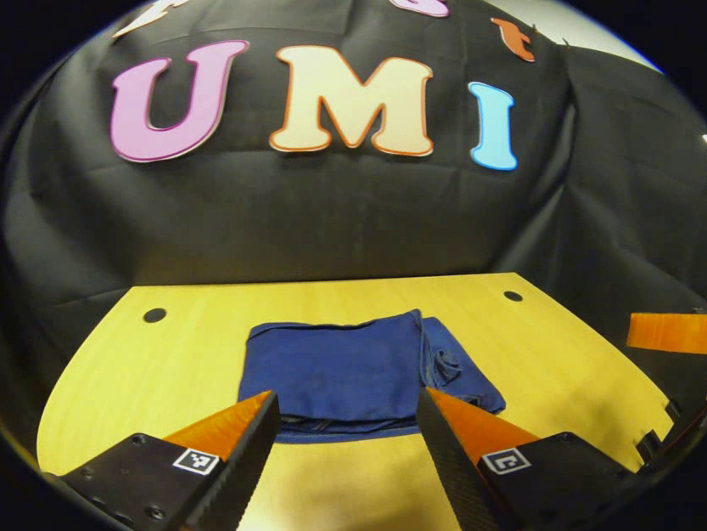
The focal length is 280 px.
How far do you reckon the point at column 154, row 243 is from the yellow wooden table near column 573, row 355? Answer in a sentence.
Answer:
They're about 90.5 cm apart.
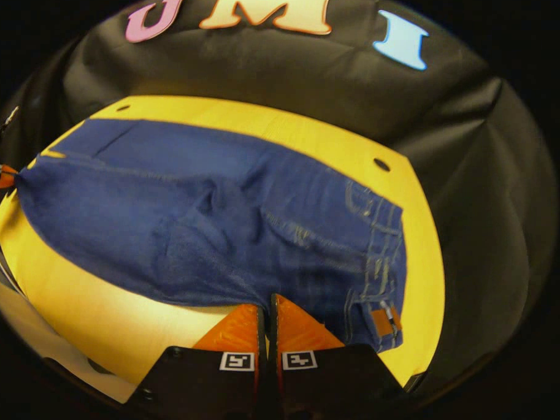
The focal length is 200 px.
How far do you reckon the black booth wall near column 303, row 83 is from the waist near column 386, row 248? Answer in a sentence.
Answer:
They're about 52.4 cm apart.
